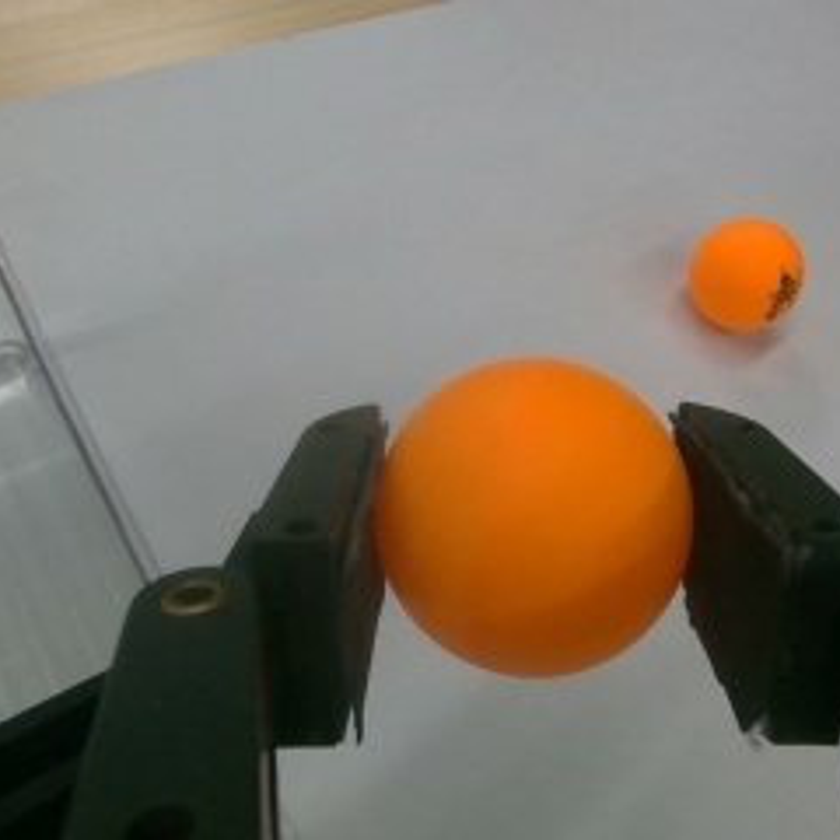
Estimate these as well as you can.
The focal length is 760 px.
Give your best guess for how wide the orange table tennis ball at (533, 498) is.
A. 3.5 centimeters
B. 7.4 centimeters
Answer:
A. 3.5 centimeters
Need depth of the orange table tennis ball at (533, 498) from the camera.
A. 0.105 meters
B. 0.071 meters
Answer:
B. 0.071 meters
